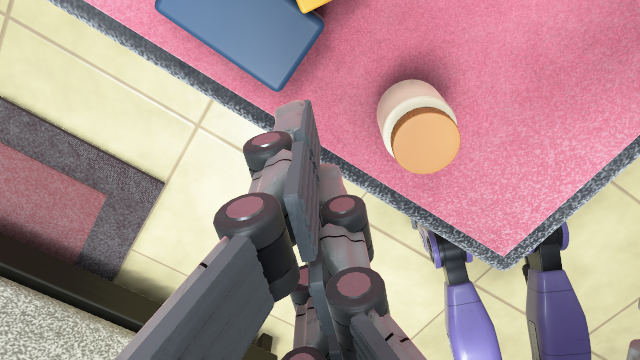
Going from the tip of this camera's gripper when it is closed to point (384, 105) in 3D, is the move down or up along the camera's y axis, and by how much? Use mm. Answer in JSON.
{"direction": "up", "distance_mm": 91}

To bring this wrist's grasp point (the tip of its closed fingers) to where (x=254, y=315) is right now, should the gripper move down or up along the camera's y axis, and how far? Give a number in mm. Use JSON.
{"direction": "down", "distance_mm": 17}

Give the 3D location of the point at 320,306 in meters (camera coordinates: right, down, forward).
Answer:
(0.000, 0.033, 0.109)

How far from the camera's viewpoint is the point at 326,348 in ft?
0.42

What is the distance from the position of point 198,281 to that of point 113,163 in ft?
4.84

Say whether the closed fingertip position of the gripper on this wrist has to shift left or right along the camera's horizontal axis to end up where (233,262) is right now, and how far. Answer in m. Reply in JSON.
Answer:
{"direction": "left", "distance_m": 0.017}

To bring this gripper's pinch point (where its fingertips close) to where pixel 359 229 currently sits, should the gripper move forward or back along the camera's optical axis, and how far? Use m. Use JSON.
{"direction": "back", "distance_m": 0.024}

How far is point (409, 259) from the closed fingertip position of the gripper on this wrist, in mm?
1497

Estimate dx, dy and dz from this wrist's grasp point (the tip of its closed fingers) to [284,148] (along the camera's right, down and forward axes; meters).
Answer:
(-0.010, -0.019, -0.037)

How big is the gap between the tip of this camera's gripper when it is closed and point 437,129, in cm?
26.5

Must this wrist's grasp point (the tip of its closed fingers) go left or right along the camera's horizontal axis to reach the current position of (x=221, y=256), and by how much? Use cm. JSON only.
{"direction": "left", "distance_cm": 1.9}

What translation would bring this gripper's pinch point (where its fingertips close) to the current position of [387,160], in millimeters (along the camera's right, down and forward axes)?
(84, -35, 361)

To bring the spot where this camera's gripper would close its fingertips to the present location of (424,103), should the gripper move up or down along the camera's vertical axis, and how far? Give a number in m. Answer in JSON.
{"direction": "up", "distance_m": 0.085}

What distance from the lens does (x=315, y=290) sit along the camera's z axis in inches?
4.19

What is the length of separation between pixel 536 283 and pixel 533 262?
0.05 m

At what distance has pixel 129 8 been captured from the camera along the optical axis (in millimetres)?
435

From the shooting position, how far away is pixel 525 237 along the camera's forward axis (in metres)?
0.57

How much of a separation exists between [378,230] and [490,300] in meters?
0.58

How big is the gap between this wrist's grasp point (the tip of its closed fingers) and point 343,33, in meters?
0.34

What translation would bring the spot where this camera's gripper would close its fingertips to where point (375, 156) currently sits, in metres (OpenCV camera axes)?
(0.068, -0.040, 0.358)
